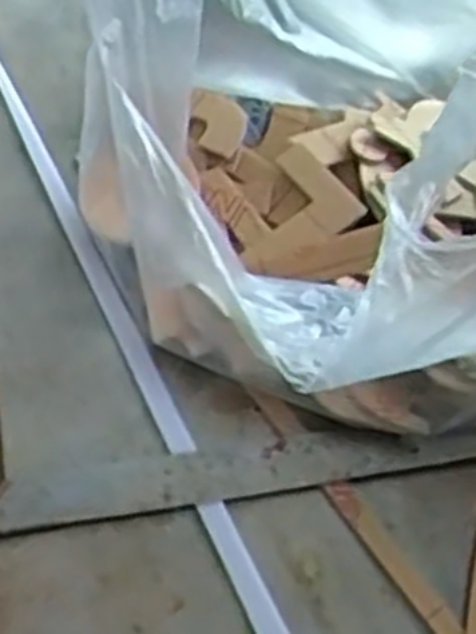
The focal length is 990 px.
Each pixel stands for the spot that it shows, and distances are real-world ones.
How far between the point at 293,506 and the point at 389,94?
0.257m

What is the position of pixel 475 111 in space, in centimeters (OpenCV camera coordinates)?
(9.2, -7.9, 38.0)

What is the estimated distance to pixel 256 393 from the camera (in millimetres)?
501

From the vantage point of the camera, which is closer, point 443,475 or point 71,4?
point 443,475

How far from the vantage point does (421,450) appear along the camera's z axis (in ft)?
1.656

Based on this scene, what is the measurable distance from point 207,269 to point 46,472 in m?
0.138

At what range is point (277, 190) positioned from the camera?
0.545m

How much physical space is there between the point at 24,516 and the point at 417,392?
19.9 centimetres

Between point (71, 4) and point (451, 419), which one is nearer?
point (451, 419)

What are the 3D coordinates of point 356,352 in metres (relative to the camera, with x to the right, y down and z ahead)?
(0.047, 0.014, 0.398)

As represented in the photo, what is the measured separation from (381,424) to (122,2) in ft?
0.788

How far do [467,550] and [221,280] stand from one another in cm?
18.4

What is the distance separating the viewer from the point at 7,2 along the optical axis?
62.5cm

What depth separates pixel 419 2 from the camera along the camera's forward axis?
521 mm

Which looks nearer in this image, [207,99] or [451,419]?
[451,419]

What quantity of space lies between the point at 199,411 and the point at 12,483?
0.099m

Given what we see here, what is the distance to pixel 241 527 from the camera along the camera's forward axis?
1.567 ft

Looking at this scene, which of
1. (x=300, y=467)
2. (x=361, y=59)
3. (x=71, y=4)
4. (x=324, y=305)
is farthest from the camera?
(x=71, y=4)

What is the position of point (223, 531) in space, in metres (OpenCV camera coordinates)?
(-0.007, 0.100, 0.475)

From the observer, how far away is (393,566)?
0.476 metres

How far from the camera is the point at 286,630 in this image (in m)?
0.454

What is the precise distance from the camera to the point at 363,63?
1.810 ft

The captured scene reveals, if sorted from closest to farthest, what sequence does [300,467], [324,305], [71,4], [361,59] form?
[324,305]
[300,467]
[361,59]
[71,4]
